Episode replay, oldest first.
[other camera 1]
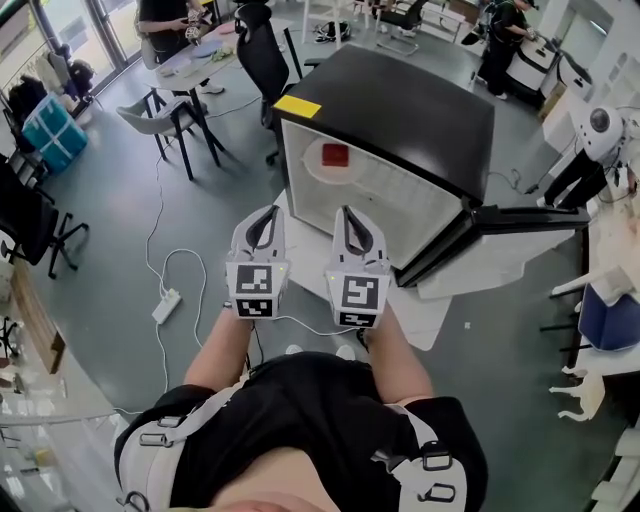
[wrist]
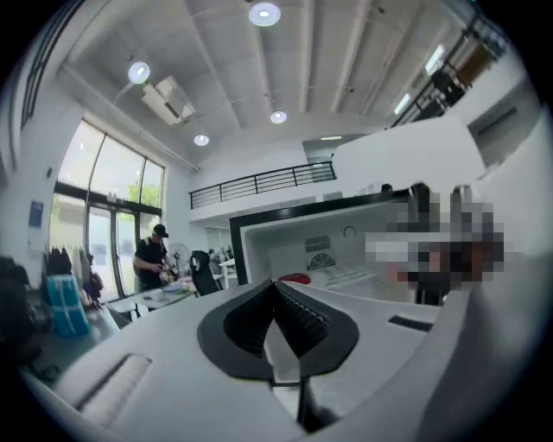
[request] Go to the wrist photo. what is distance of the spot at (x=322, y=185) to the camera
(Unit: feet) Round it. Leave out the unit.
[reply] 14
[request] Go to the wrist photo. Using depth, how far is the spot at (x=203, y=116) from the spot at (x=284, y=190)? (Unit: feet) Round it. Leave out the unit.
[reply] 12
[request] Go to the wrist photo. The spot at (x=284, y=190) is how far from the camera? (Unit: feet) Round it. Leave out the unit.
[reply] 14
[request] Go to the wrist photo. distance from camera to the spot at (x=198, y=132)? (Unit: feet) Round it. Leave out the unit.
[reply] 12
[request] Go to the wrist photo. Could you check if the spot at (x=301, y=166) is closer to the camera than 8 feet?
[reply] Nope.
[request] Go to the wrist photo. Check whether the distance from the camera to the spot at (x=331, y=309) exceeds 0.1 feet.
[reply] Yep.
